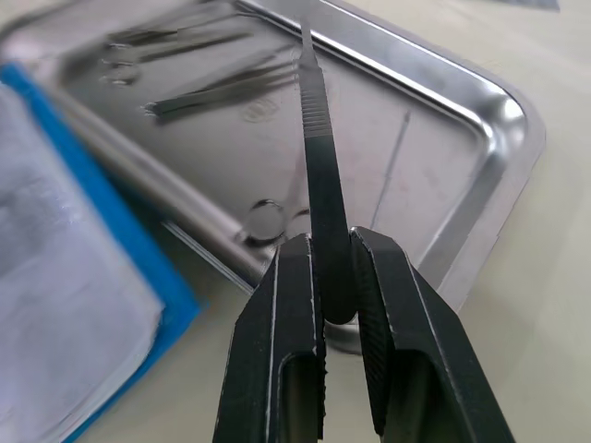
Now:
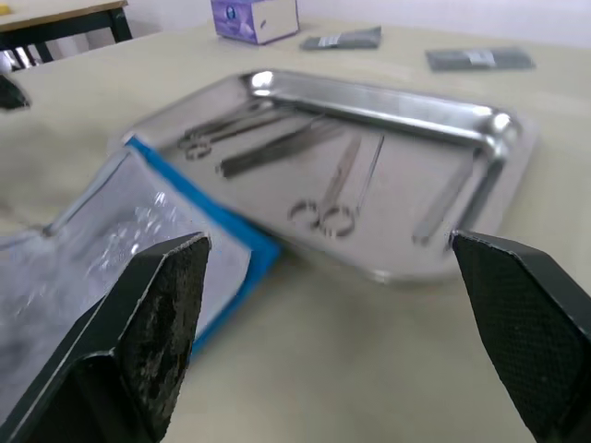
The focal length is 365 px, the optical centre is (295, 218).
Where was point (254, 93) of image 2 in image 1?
out of view
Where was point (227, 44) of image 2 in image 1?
out of view
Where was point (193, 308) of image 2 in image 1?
on the gripper
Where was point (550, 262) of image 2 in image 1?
on the gripper
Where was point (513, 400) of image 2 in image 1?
on the gripper
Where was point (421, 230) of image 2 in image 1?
hidden
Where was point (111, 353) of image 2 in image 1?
on the gripper
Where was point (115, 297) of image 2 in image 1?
on the gripper
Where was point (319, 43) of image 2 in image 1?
out of view
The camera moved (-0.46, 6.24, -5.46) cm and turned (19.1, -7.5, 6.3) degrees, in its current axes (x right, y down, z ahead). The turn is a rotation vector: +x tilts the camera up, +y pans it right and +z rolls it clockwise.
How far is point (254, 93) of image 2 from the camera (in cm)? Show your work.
Same point in image 1: out of view, so can't triangulate
Depth by eye ≈ 38.2 cm
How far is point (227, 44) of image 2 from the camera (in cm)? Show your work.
Same point in image 1: out of view, so can't triangulate
Depth by eye ≈ 54.3 cm
